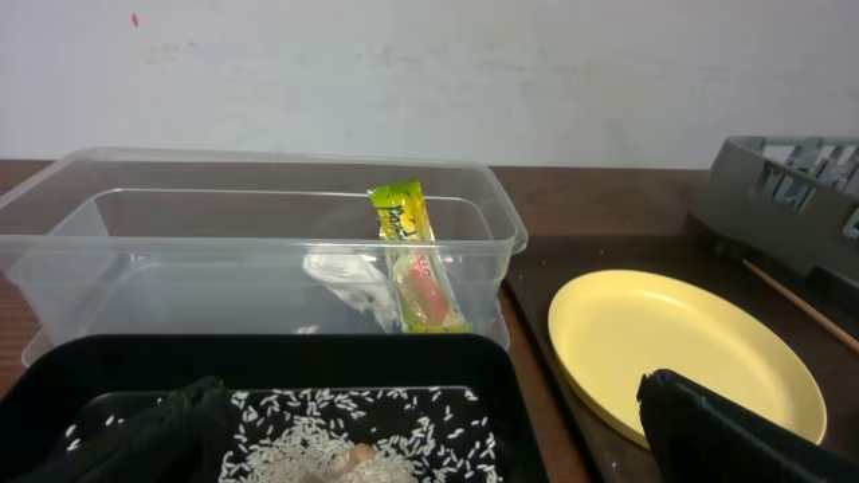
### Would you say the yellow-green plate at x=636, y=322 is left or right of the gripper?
Right.

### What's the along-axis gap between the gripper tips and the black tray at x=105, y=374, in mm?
125 millimetres.

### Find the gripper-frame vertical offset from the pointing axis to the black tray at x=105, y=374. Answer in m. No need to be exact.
Down by 0.11 metres.

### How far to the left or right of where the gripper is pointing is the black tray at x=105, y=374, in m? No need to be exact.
Left by 0.20 metres.

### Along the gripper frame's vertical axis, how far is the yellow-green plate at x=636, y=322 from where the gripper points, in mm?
Down by 149 millimetres.

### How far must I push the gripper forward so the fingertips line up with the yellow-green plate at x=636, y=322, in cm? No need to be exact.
23 centimetres.

